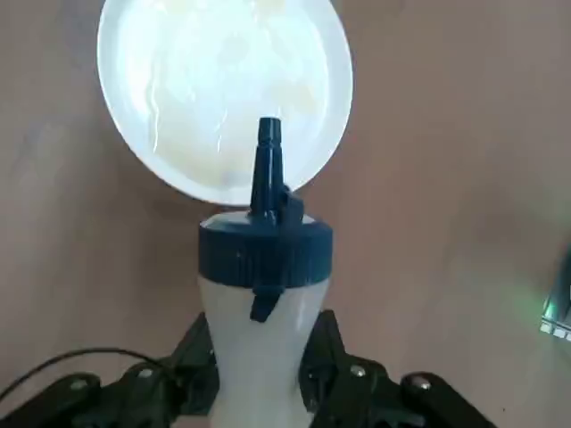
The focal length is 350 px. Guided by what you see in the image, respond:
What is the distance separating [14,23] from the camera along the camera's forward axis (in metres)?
0.205

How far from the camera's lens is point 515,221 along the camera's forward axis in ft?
1.411

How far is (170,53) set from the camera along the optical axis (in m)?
0.236

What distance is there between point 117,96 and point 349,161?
0.193 m

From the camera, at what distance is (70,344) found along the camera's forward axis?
24.7 centimetres

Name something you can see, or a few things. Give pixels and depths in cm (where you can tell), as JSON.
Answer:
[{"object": "blue nozzle", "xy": [268, 170], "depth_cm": 11.6}, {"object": "plate", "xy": [222, 80], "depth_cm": 25.4}, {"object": "bottle", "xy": [261, 348]}]

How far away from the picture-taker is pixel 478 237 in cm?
40.7

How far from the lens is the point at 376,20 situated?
302mm

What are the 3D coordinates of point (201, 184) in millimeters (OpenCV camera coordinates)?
(-63, -24, 252)

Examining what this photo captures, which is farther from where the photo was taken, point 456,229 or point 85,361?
point 456,229

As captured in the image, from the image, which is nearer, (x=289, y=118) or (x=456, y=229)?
(x=289, y=118)

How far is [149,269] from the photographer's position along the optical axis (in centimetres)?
26.0

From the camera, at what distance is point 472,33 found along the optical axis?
349mm

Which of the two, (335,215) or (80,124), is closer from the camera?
(80,124)

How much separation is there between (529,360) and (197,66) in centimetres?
58.4

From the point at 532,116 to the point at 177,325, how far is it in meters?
0.454

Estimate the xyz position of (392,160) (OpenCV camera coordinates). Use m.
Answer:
(0.101, -0.056, 0.335)

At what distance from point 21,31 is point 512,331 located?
60.1 cm
